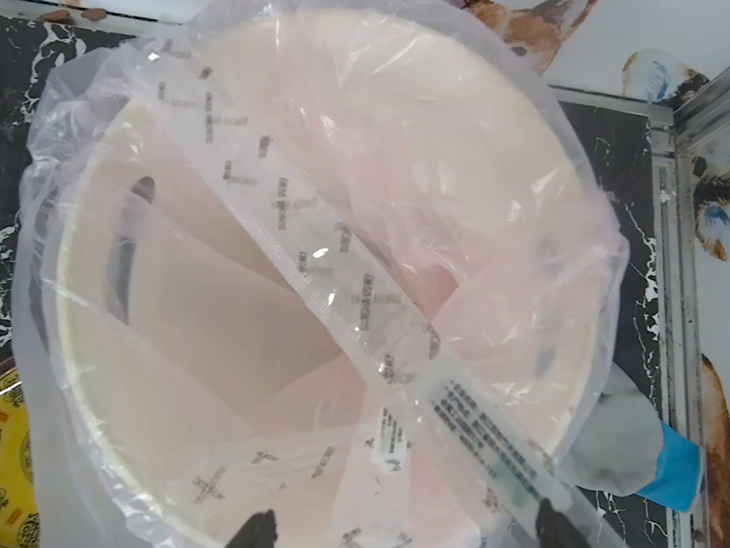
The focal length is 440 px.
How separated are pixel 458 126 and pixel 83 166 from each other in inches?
5.54

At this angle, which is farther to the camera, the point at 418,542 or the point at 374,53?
the point at 374,53

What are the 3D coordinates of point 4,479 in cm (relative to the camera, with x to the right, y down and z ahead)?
(-26.9, 14.6, 36.2)

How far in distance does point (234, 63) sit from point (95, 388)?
117 mm

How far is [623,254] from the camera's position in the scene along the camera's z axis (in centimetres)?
16.3

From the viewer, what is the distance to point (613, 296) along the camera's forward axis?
0.534 ft

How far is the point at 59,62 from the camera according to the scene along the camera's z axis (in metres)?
0.436

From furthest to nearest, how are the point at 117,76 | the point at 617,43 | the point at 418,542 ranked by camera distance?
the point at 617,43 → the point at 117,76 → the point at 418,542

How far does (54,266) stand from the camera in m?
0.155

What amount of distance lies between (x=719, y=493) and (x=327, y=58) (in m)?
0.523

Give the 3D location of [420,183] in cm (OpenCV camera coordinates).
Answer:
(2.7, -3.8, 20.0)

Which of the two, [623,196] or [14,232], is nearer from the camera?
[14,232]

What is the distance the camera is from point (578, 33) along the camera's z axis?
41.2 cm

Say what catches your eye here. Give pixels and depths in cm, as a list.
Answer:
- lined bin (481, 62): 18.1 cm

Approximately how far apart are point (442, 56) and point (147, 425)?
0.556 ft

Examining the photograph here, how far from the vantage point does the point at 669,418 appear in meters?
0.405

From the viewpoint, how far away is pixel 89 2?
1.532 ft

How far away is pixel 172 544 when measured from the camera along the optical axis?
0.143 meters
